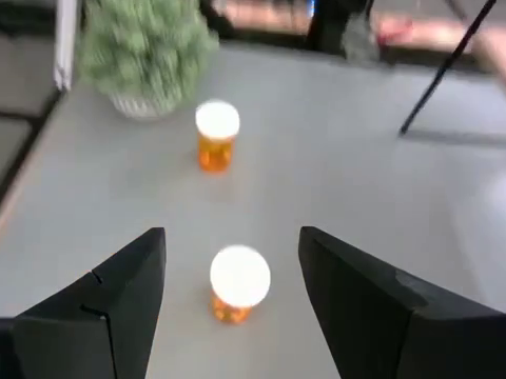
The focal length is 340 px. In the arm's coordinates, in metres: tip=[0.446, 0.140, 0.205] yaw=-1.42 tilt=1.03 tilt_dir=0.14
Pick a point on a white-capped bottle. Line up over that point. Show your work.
White-capped bottle: pixel (239, 283)
Where the gripper would land: (215, 372)
Offset right in the picture ≈ 0.015 m
Offset up in the picture ≈ 0.048 m
Picture right, in the arm's axes = (cos(yaw), sin(yaw)) = (cos(-1.42), sin(-1.42)) = (0.150, -0.989)
Picture up, in the arm's axes = (-sin(yaw), cos(yaw)) = (0.989, 0.150)
Move = offset right · picture right + offset up · picture up = 0.015 · (0.150, -0.989) + 0.048 · (0.989, 0.150) = (0.050, -0.008) m
Goal = tip + move = (0.446, 0.140) + (0.050, -0.008) = (0.496, 0.132) m
Distance to move = √(0.050² + (-0.008)²) = 0.051 m
Lined up already (within 0.02 m)? 0.051 ≥ 0.02, so no
